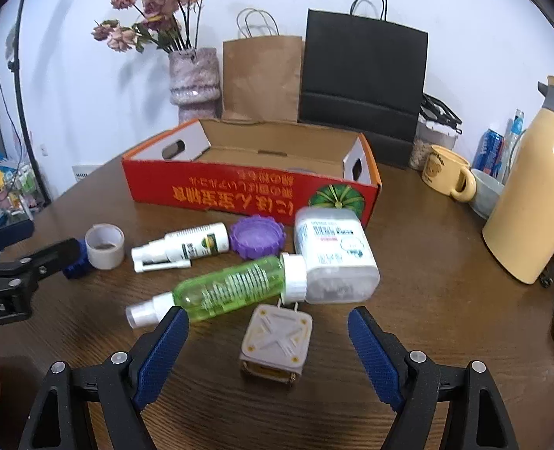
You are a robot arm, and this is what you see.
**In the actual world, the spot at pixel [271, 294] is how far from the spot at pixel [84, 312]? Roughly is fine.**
0.18 meters.

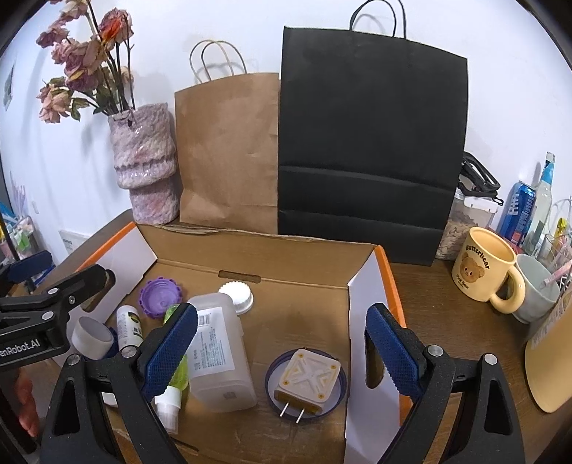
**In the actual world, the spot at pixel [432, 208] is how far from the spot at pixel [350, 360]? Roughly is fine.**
0.23 meters.

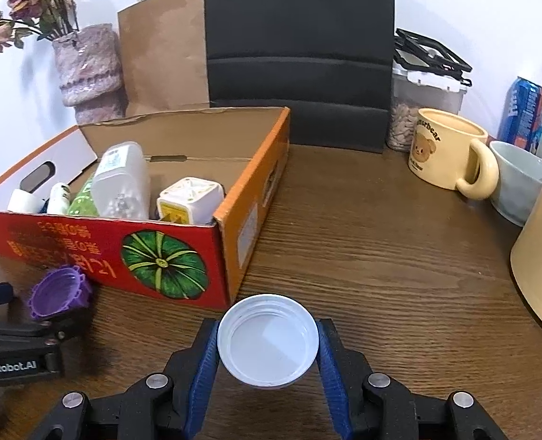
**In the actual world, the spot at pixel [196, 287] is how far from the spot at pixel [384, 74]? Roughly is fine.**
0.34 meters.

